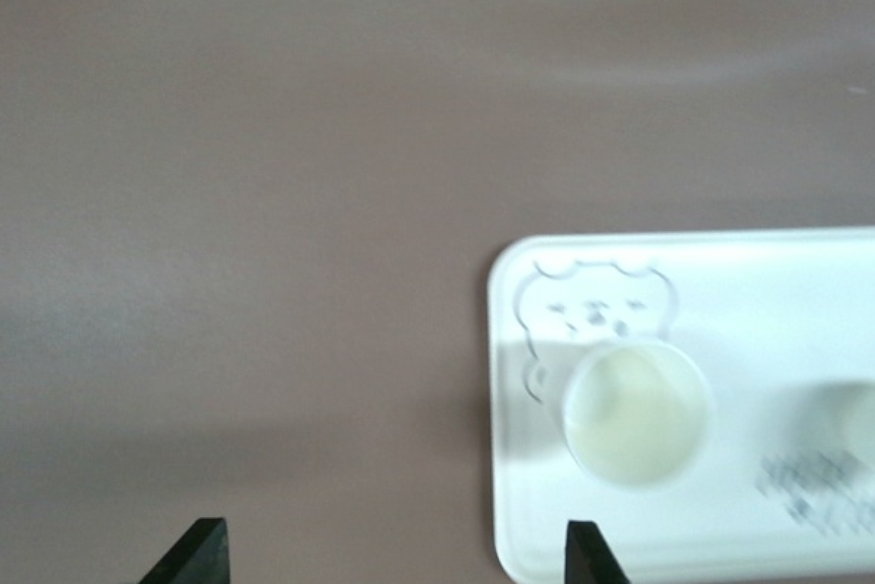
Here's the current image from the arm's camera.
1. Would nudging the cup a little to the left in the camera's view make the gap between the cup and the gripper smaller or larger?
Smaller.
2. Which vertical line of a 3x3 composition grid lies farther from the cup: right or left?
Left.
